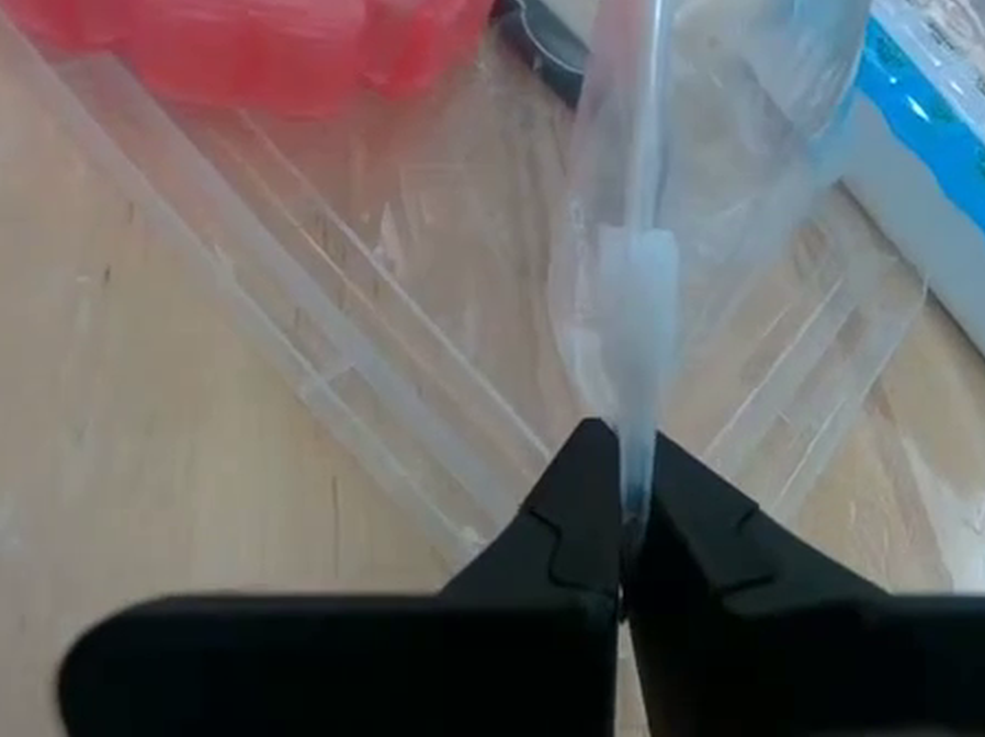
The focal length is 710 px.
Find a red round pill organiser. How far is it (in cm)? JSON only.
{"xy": [257, 27], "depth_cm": 13.6}
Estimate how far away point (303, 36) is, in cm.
14.0
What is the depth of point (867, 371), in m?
0.218
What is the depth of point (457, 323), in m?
0.163
